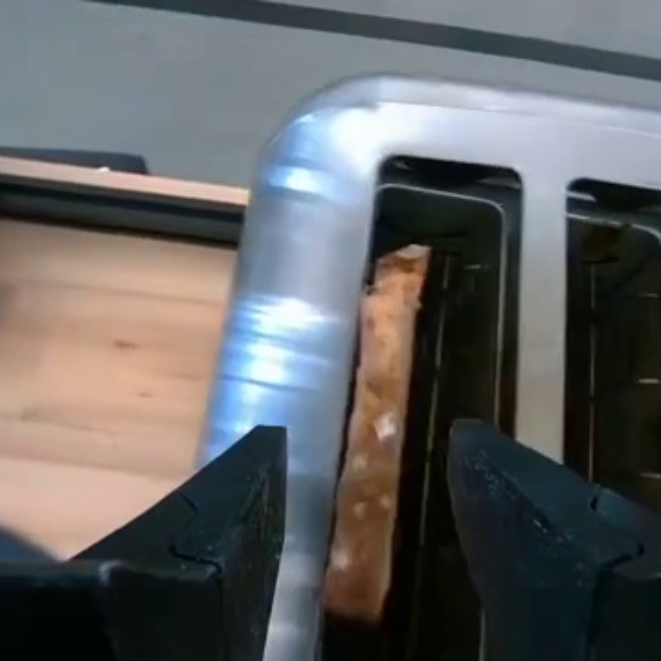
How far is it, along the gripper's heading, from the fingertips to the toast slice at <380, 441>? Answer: Around 1.7 centimeters
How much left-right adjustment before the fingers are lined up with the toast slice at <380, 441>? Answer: 0.3 centimeters right
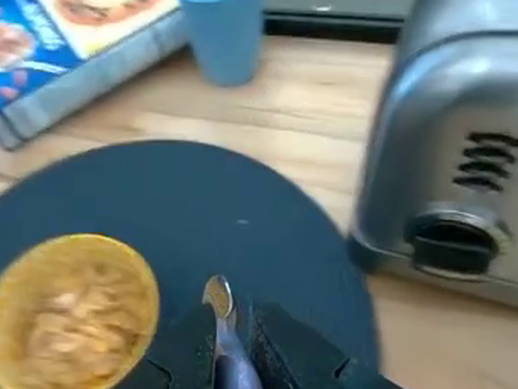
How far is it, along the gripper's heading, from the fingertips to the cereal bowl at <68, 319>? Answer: Around 18.6 centimeters
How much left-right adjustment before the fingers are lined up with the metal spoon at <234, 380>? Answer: 0.3 centimeters left
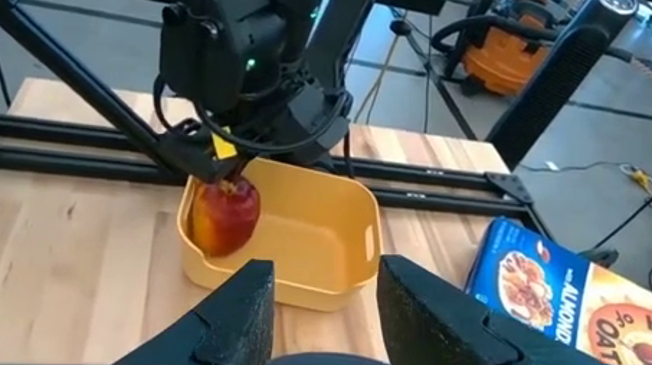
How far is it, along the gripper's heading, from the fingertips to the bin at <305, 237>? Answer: Around 40.4 centimeters
